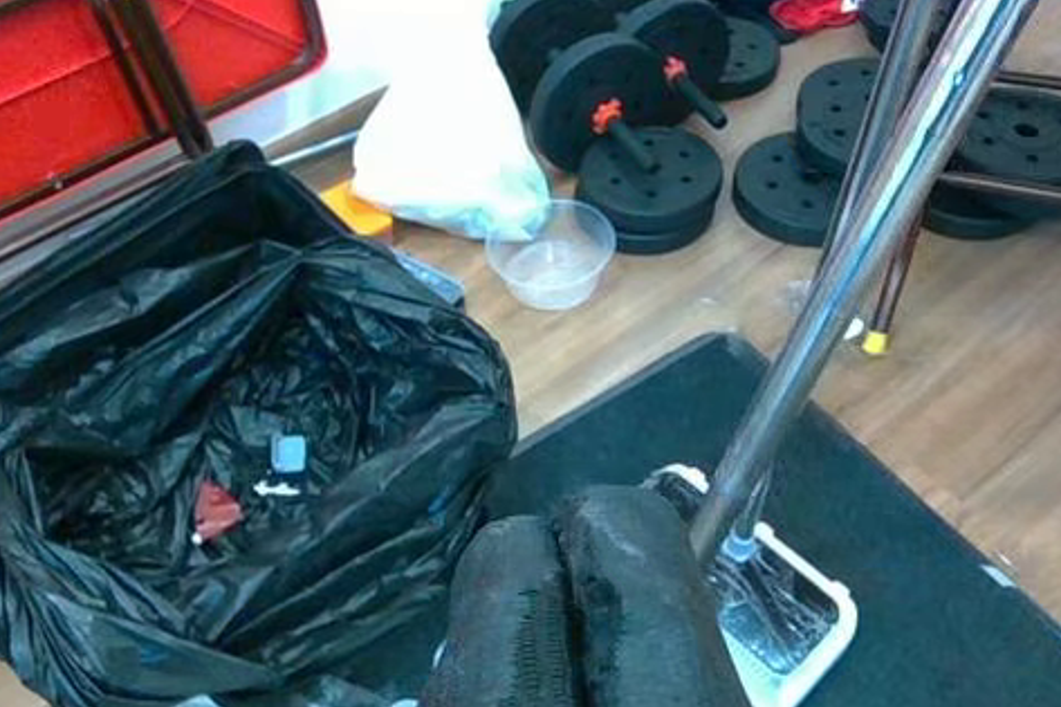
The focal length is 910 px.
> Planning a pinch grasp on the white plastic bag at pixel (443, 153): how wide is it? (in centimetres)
21.9 cm
